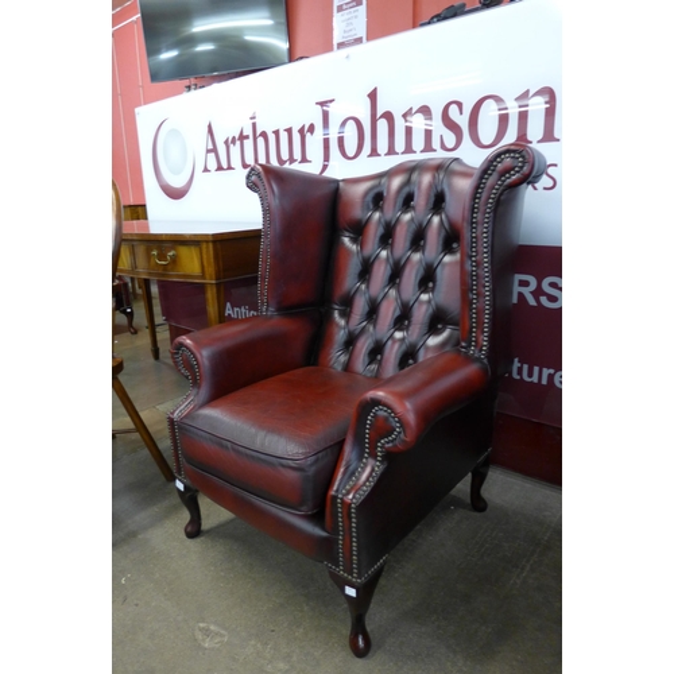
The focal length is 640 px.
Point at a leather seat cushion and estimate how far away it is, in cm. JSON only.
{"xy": [277, 434], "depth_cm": 146.4}
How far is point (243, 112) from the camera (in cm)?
259.9
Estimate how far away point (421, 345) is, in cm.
176.9
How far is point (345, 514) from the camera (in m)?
1.362
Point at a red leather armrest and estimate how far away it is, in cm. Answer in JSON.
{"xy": [407, 409], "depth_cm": 128.4}
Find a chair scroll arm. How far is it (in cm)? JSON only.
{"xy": [243, 353], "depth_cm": 176.4}
